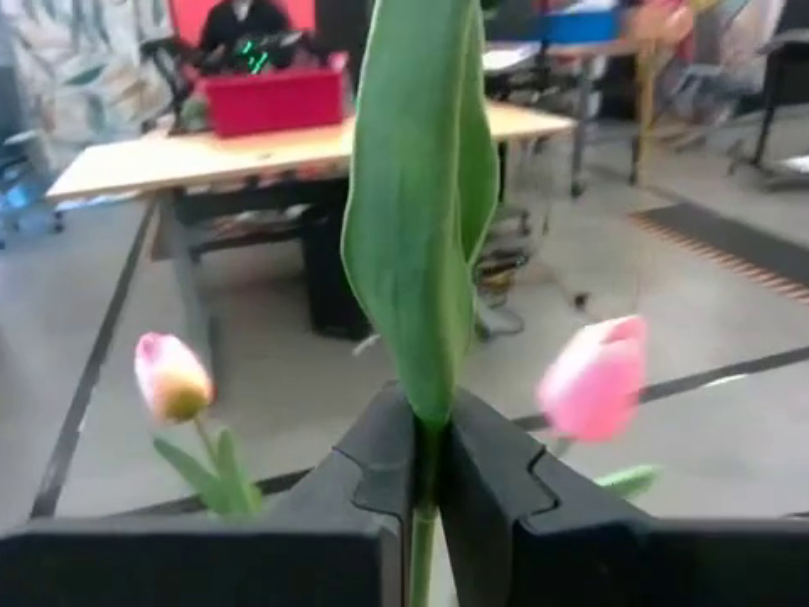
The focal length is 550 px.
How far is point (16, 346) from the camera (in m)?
2.524
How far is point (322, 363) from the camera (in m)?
2.258
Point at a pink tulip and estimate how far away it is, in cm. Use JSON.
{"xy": [595, 376], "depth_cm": 18.6}
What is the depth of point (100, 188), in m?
1.630
